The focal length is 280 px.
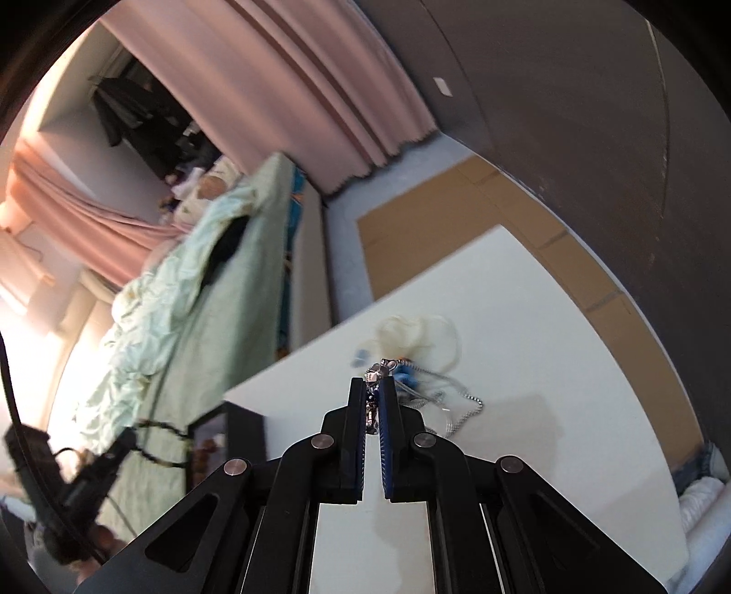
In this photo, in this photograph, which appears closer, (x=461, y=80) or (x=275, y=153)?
(x=461, y=80)

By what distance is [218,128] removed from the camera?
1.10m

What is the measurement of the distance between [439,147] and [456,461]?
1573 mm

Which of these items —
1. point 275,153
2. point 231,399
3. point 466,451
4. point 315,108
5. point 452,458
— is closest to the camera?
point 452,458

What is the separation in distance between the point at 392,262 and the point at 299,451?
0.96m

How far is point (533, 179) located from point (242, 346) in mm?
940

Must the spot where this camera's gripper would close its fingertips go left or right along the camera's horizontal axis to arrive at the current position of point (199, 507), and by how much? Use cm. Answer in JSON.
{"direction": "left", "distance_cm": 4.4}

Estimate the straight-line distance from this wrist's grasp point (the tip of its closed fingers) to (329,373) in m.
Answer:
0.17

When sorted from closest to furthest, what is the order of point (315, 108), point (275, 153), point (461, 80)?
point (461, 80) < point (315, 108) < point (275, 153)

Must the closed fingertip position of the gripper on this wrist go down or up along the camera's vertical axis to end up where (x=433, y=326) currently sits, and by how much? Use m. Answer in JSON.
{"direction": "up", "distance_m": 0.025}

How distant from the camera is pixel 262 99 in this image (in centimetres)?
103.3

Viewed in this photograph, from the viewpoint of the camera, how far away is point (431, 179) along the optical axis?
115.5 centimetres

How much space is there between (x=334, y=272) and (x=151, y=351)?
0.78 meters

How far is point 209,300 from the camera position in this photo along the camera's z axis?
25.13 inches

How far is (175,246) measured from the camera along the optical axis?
1.36 m

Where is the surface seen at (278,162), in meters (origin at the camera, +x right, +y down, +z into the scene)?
(-0.437, -0.724, 1.152)

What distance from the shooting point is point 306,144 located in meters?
1.27

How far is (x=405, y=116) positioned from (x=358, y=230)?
0.70m

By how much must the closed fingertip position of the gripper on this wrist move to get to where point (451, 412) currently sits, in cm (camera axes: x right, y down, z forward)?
(6.1, 3.8, 6.9)

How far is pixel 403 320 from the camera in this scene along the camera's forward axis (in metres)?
0.27

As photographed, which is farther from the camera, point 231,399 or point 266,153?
point 266,153

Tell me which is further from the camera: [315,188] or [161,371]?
[315,188]

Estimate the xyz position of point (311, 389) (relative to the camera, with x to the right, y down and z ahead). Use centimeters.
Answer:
(-6.2, 8.1, 28.9)

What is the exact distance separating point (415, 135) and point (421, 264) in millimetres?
907

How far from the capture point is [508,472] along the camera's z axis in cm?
6.2

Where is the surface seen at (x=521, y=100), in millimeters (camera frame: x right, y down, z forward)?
(388, -544, 482)

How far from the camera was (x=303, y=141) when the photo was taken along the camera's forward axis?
4.119ft
